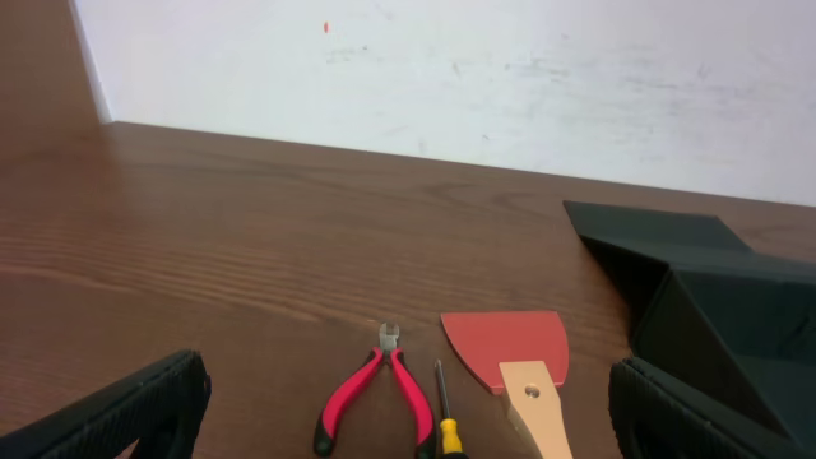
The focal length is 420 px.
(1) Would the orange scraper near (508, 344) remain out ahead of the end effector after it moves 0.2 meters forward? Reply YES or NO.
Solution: NO
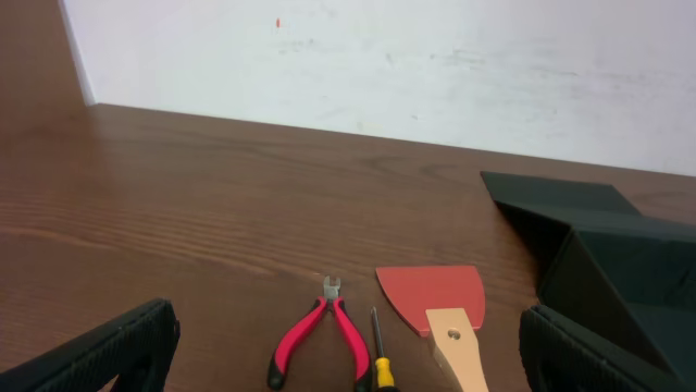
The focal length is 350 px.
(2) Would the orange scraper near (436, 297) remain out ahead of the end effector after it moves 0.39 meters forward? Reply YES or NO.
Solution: NO
